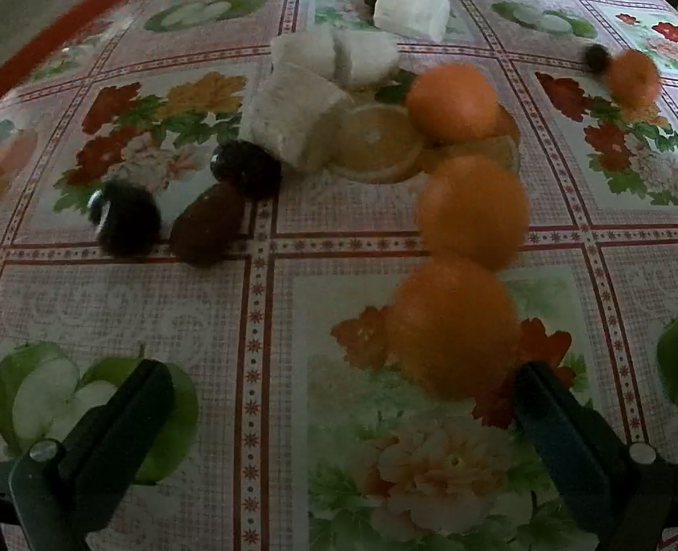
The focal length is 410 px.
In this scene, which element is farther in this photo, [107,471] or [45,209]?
[45,209]

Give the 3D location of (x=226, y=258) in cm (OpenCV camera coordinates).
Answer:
(-3.7, -0.5, 13.2)

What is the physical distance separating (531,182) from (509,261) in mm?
48

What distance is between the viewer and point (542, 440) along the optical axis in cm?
8.9

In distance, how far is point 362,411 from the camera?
0.110m

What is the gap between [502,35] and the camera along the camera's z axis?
0.667 feet

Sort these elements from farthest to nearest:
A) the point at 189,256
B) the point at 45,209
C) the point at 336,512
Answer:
1. the point at 45,209
2. the point at 189,256
3. the point at 336,512

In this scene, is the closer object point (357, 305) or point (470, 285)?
point (470, 285)

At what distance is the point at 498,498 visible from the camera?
96 millimetres

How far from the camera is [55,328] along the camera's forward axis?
0.119 m

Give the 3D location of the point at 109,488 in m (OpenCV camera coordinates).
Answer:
(-0.050, 0.048, 0.070)

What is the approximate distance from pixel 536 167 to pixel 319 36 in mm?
109

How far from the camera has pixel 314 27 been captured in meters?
0.201

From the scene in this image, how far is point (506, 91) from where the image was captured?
0.175 m

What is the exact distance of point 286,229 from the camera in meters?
0.138

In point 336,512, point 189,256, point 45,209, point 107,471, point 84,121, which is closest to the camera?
point 107,471

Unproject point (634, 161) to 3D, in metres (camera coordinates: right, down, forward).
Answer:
(0.144, -0.052, 0.155)

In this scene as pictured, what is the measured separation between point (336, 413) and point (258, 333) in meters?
0.033

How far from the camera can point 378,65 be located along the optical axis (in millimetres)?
161

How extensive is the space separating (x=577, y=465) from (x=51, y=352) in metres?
0.158

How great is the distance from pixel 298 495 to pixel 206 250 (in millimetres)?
78

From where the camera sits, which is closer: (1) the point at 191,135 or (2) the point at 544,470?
(2) the point at 544,470

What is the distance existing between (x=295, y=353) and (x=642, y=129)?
21.0 cm
